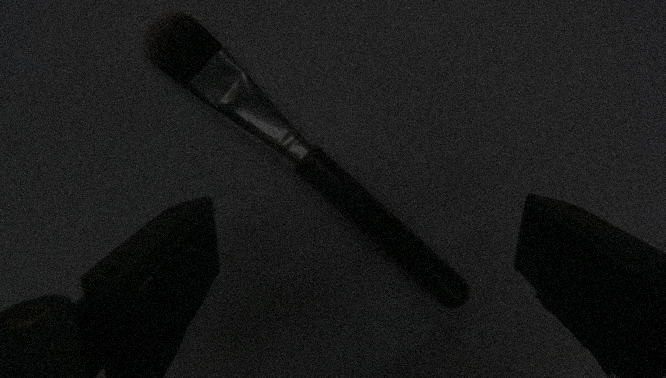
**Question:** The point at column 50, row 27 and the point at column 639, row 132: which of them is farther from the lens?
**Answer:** The point at column 639, row 132

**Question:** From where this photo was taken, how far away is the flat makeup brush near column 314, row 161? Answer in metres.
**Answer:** 0.114 m

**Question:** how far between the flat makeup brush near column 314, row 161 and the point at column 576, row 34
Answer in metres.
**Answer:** 0.119 m

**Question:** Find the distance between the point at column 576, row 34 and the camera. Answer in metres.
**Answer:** 0.136 m

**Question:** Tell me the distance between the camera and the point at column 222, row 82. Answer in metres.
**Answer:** 0.117 m

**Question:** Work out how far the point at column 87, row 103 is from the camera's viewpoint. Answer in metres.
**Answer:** 0.116 m

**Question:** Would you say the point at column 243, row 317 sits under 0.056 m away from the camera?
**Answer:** No

